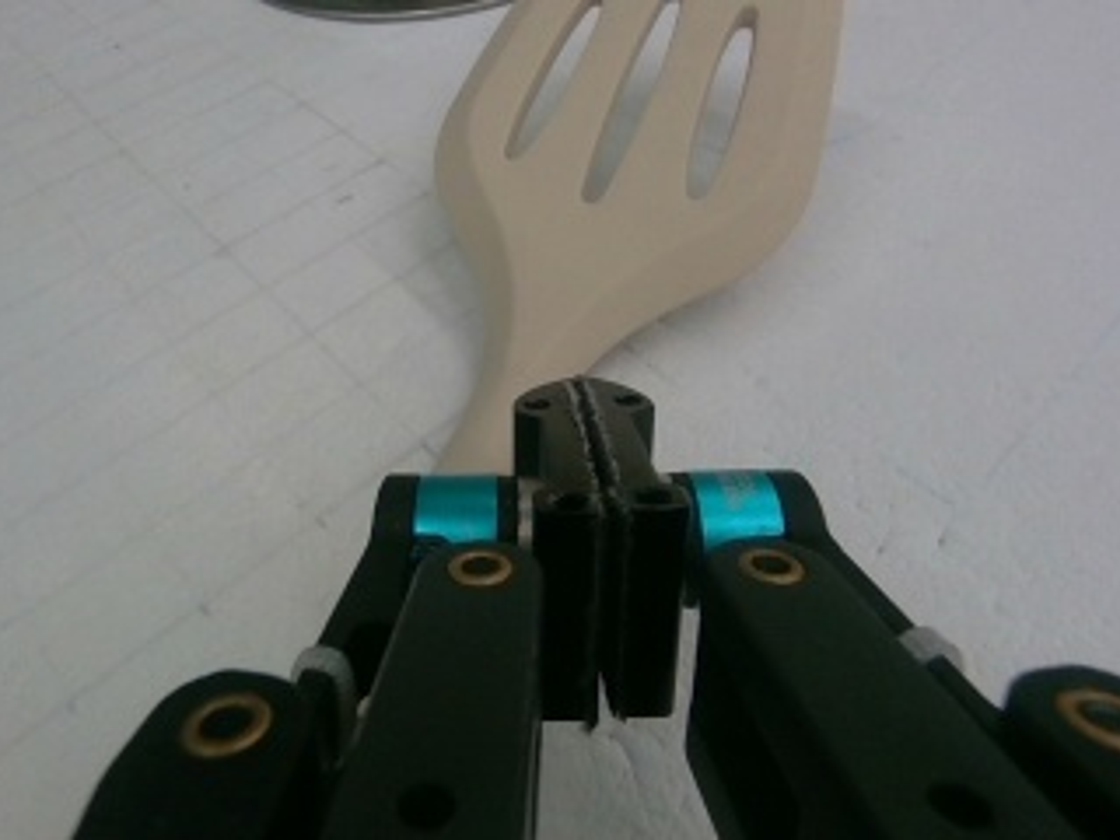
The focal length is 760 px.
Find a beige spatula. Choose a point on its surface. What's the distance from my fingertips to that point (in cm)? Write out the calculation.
Where the fingertips would meet: at (556, 463), depth ≈ 11.2 cm
Beige spatula: at (593, 260), depth ≈ 14.8 cm
Forward = object depth - fingertip depth = 14.8 - 11.2 = 3.6 cm
Right of the fingertips ≈ 1.0 cm
Down from the fingertips ≈ -3.7 cm
Total distance = √(forward² + right² + down²) = √(3.6² + 1.0² + (-3.7)²) = 5.3 cm
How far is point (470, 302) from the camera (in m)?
0.165
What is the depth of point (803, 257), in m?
0.166
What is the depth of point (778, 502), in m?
0.080
